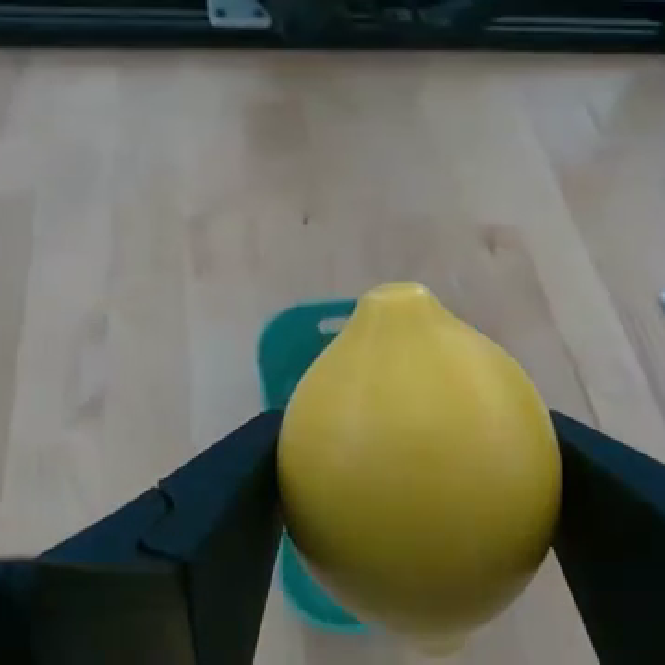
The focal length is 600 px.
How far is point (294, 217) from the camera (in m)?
0.414
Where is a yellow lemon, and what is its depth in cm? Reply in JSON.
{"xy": [420, 462], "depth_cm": 8.2}
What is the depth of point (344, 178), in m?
0.440
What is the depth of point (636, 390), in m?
0.376
